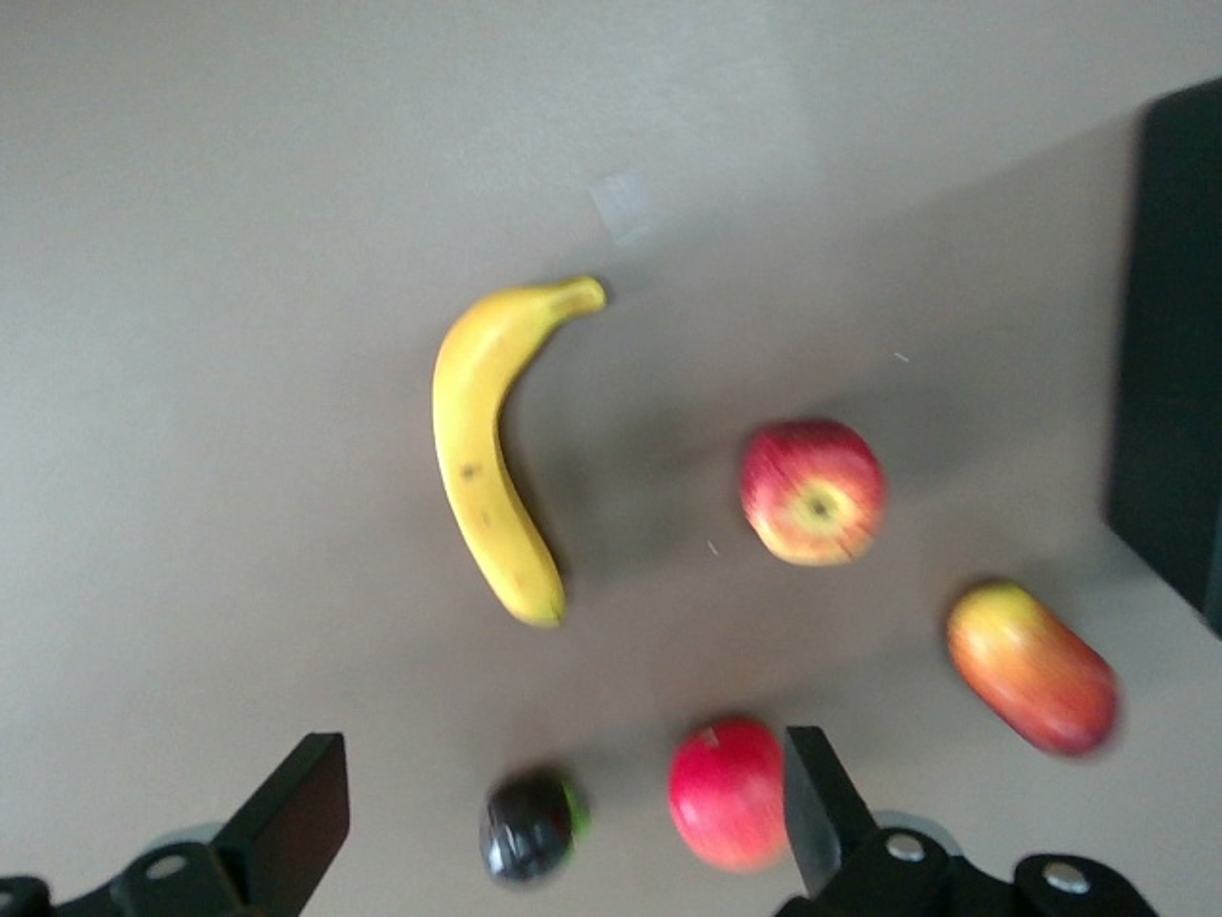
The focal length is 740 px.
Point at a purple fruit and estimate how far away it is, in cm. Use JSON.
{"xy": [529, 824], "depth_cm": 43.9}
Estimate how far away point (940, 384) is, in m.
0.387
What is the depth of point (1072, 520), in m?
0.412
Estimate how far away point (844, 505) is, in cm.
34.4
